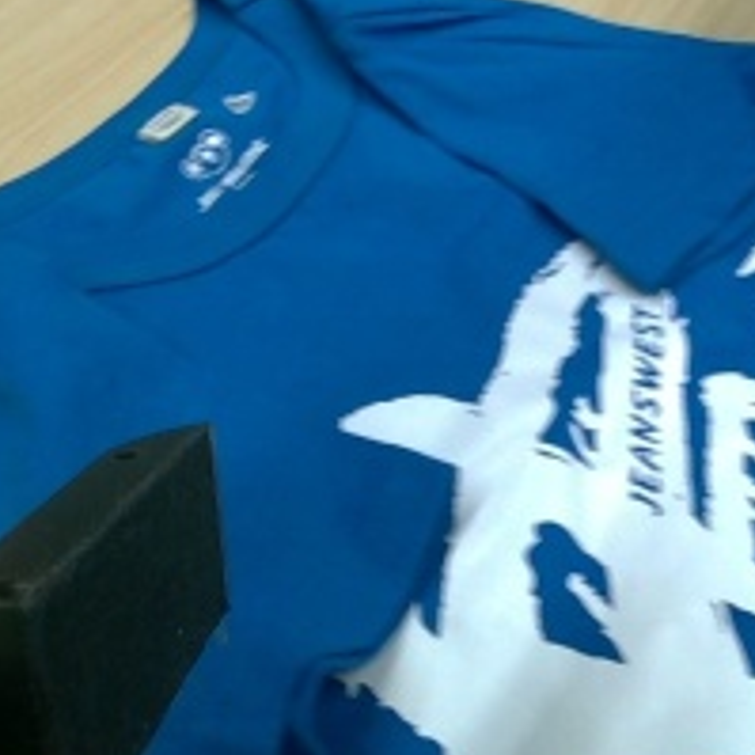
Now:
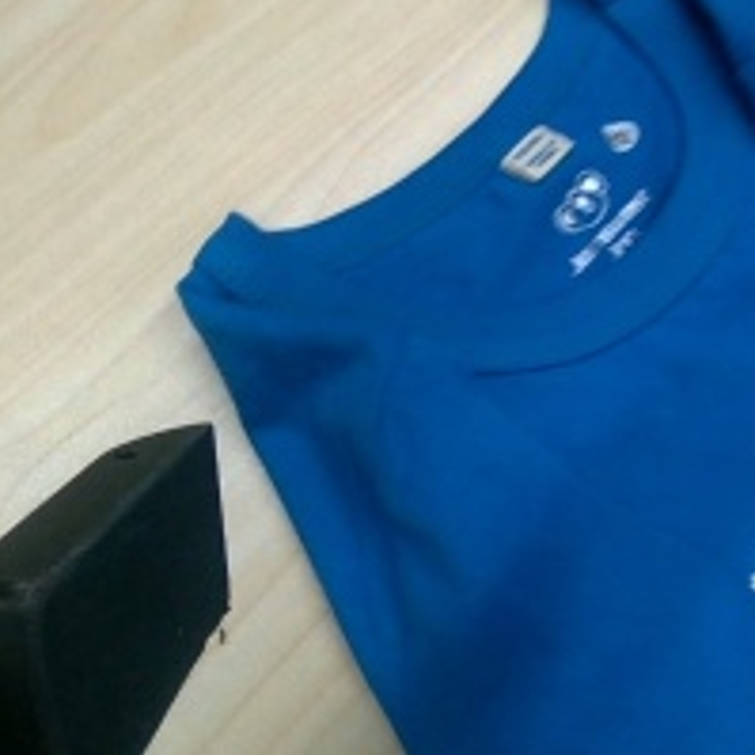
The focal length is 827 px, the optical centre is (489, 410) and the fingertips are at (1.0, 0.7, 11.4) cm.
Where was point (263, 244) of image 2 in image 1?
out of view
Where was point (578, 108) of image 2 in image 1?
[211, 87]
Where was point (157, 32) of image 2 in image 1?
out of view
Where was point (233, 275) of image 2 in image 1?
out of view
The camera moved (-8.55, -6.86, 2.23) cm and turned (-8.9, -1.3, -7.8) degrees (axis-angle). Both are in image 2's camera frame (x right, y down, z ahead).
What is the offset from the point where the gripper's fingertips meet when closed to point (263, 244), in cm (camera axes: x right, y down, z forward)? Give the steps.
In image 1: out of view, so can't triangulate
Depth by eye ≈ 18.5 cm
Right of the camera = (x − centre x) × depth / focal length = (263 − 489) × 18.5 / 827 = -5.1 cm
Down from the camera = (y − centre y) × depth / focal length = (244 − 410) × 18.5 / 827 = -3.7 cm
Offset = (right, down, depth) − fingertips = (-5.1, -3.7, 18.5) − (1.0, 0.7, 11.4) = (-6.1, -4.4, 7.1) cm
Would closing now pinch that exact spot? no
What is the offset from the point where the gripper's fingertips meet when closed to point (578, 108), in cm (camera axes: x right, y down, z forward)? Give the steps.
In image 1: (211, 87)
Lens distortion: small
Corrected for the turn = (211, 87) rotated by (8.9, 1.3, 7.8) degrees = (269, -106)
Parallax in x = 269 − 578 = -309 px
Pixels from centre = 269 − 489 = -220 px
Depth = (focal length × move right − pixels from centre × move ahead) / parallax = (827 × (-8.55) − (-220) × 2.23) / (-309) = (-7070.85 − (-490.6)) / (-309) = -6580.25 / (-309) = 21.3 cm
Right of the camera = (x − centre x) × depth / focal length = (578 − 489) × 21.3 / 827 = 2.3 cm
Down from the camera = (y − centre y) × depth / focal length = (108 − 410) × 21.3 / 827 = -7.8 cm
Offset = (right, down, depth) − fingertips = (2.3, -7.8, 21.3) − (1.0, 0.7, 11.4) = (1.3, -8.5, 9.9) cm
Would closing now pinch that exact spot? no
